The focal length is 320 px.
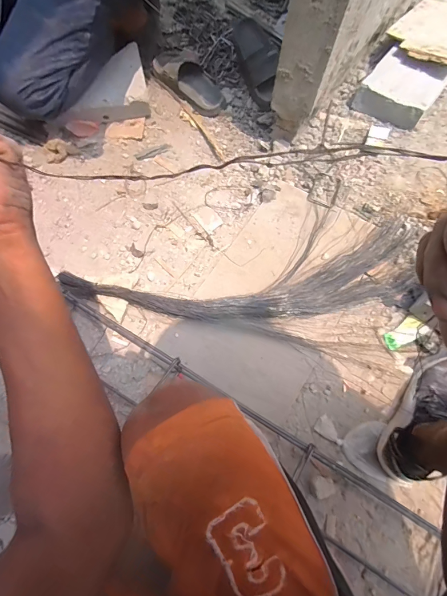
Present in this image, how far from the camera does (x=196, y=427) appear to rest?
0.246 metres

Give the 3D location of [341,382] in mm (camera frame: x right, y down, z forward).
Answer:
(257, 183, 702)

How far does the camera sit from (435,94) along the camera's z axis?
91.1cm

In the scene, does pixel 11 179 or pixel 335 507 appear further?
pixel 335 507

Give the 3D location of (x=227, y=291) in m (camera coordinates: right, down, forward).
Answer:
(0.010, -0.014, 0.772)

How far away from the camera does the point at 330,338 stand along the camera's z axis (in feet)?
2.382

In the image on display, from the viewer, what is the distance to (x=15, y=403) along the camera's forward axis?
10.06 inches

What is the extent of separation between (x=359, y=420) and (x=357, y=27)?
865mm

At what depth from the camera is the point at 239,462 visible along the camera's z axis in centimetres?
25.8

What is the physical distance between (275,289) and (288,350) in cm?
14.8

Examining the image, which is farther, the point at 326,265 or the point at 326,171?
the point at 326,171

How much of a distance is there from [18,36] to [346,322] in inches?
37.09

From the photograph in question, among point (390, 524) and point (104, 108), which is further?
point (104, 108)

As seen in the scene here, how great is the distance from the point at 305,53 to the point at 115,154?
1.745 ft

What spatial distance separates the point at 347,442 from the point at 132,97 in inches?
38.61

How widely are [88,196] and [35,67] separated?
0.919 feet

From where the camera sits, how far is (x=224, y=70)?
98.9 centimetres

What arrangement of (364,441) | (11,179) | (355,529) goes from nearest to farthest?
(11,179) < (355,529) < (364,441)

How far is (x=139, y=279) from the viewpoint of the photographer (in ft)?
2.516

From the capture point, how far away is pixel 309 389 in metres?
0.693

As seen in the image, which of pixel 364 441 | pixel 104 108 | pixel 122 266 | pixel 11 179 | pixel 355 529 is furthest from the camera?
pixel 104 108

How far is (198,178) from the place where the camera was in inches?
35.41

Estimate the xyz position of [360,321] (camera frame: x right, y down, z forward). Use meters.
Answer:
(0.316, 0.053, 0.745)
